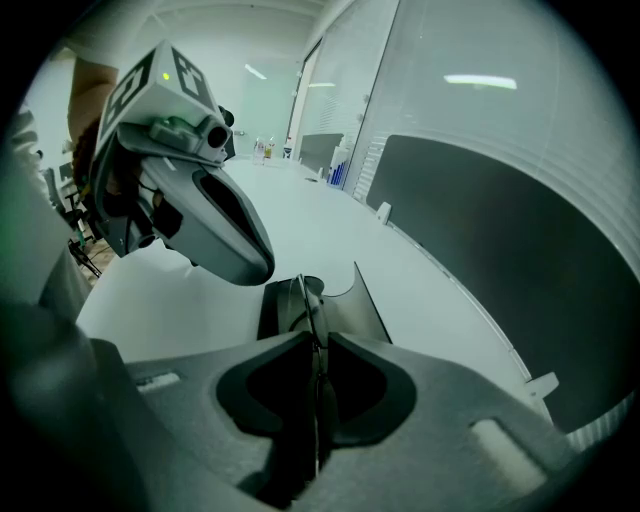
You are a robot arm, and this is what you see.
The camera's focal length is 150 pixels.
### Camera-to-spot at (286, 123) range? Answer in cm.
About 173.4 cm

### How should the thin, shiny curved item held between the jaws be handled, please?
Please grip it gently and steadily, as it looks thin and could bend or slip if squeezed too hard.

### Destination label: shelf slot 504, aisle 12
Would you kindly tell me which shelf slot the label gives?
The label gives shelf slot 504.

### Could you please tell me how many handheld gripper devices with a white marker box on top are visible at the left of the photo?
There is one such device at the left.

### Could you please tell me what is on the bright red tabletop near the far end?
The tabletop is actually white rather than red, and a few bottles stand near its far end.

